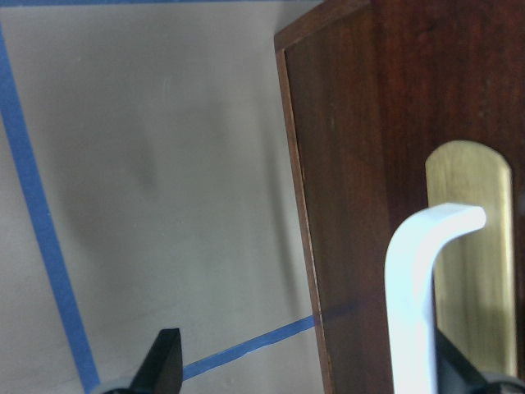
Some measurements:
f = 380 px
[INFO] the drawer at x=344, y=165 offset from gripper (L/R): Right 3.3 centimeters.
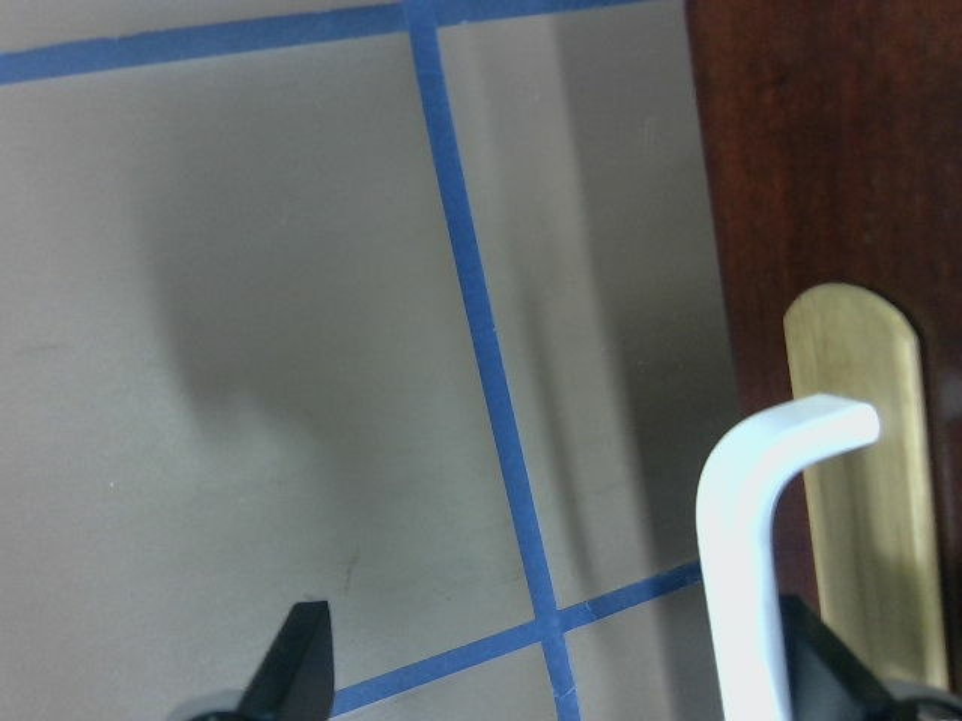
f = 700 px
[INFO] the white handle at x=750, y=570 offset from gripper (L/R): Right 3.7 centimeters.
